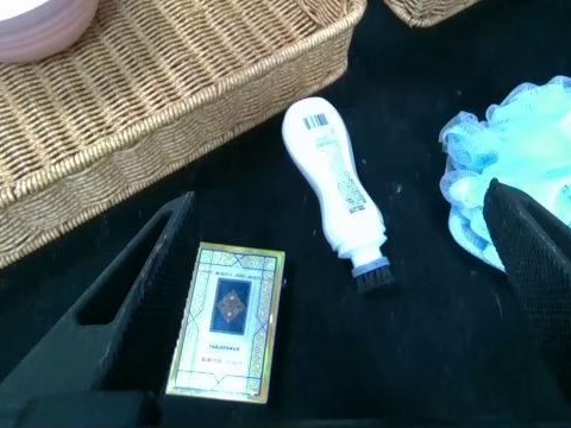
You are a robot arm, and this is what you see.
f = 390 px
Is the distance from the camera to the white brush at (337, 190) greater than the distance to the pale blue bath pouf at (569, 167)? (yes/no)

Yes.

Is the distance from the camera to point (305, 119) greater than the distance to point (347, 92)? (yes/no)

No.

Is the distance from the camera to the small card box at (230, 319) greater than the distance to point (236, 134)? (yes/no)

No.

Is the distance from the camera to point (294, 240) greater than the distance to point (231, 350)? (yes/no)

Yes.

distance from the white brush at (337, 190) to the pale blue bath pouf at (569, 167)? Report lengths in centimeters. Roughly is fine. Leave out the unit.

14

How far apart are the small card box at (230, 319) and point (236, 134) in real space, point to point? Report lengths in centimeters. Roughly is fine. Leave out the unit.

15

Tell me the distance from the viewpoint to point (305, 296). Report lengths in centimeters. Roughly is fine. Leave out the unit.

27

